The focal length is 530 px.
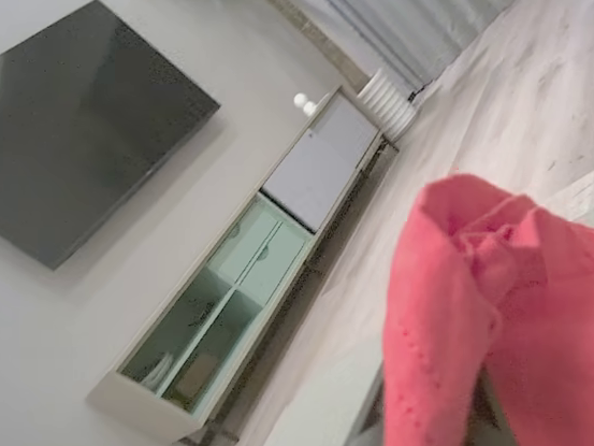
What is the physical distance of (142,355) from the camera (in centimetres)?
212.1

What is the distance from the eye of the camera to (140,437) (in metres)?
2.142

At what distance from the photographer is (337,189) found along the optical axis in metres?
2.739

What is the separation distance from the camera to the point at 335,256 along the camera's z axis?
2650 mm

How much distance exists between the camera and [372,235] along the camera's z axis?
233.7 centimetres

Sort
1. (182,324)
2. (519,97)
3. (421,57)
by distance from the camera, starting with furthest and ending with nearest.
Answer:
(421,57) → (182,324) → (519,97)

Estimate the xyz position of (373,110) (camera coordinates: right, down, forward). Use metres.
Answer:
(0.444, -0.646, 3.162)

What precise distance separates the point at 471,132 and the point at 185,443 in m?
1.710

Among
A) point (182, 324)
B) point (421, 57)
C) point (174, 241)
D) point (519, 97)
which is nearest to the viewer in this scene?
point (519, 97)

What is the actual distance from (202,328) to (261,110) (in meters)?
1.429

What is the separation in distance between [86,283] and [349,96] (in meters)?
1.660

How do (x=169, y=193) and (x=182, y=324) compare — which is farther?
(x=169, y=193)

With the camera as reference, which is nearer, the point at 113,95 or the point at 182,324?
the point at 182,324

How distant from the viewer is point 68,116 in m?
2.539

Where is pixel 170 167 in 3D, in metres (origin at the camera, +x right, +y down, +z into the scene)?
(-0.572, -0.248, 2.761)

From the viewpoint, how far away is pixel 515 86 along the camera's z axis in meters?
2.075

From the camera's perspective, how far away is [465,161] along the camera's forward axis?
1.937 m

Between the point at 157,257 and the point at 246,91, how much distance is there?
1156mm

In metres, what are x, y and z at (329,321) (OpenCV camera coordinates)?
(0.117, 0.372, 2.013)

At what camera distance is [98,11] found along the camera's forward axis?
286.8 cm

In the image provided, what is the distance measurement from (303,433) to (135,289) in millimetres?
2039

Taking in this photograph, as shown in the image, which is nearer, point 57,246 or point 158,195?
point 57,246

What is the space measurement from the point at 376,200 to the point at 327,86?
3.568 ft
